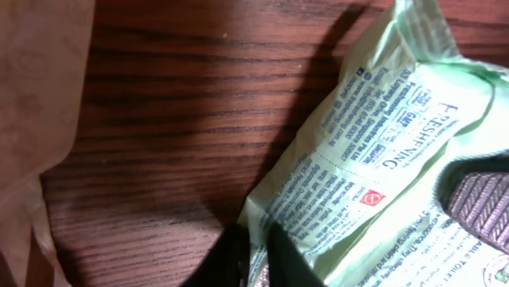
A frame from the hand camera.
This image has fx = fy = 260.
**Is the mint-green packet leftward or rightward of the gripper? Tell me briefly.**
The mint-green packet lies to the gripper's right.

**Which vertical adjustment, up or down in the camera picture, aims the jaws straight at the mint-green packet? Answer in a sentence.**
Seen from the hand camera, aiming at the mint-green packet calls for a shift up.

